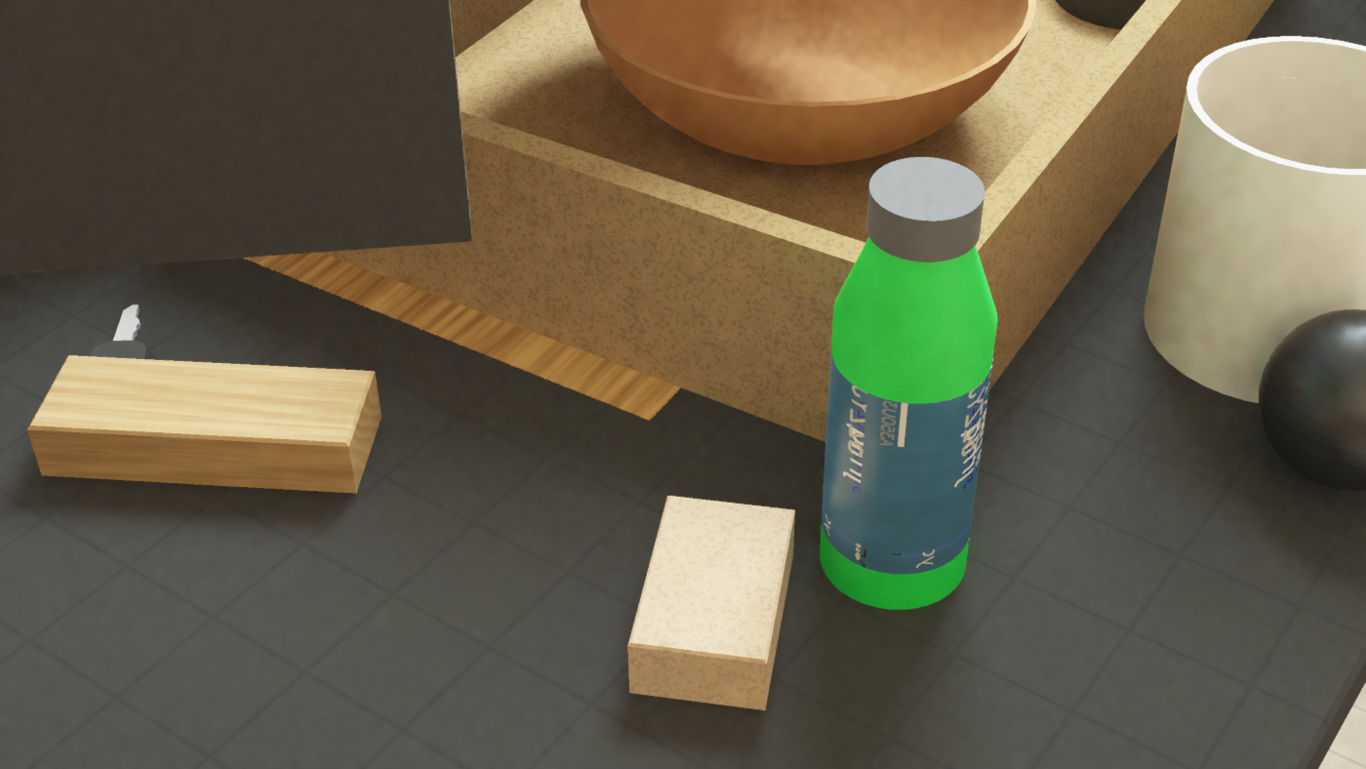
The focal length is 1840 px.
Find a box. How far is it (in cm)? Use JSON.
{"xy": [712, 603], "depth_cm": 52.2}
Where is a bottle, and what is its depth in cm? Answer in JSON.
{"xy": [908, 390], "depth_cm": 49.4}
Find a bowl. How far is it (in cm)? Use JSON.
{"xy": [808, 68], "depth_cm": 78.0}
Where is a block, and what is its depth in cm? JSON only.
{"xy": [208, 424], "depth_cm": 58.2}
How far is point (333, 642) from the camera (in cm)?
54.0
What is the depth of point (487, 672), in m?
0.530
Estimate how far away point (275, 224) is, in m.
0.454
